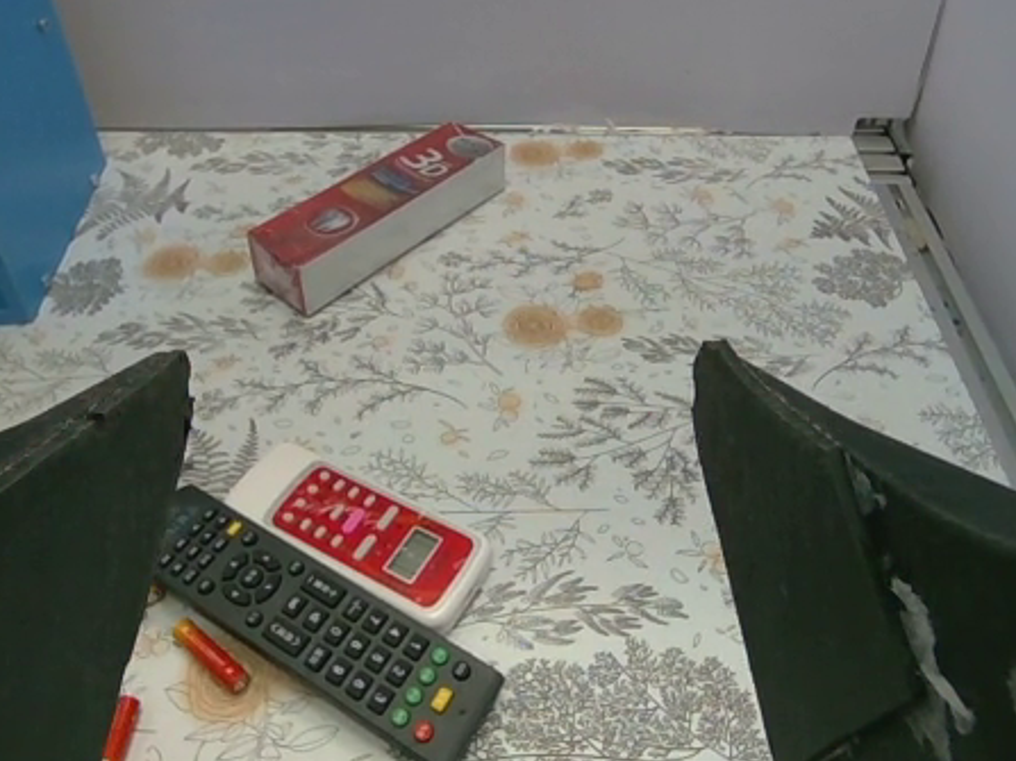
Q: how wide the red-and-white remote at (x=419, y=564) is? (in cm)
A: Roughly 4.4 cm.
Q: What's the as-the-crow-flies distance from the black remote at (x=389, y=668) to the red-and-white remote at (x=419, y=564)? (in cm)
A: It comes to 5.2 cm.
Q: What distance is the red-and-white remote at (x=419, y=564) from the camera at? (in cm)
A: It's about 41.1 cm away.
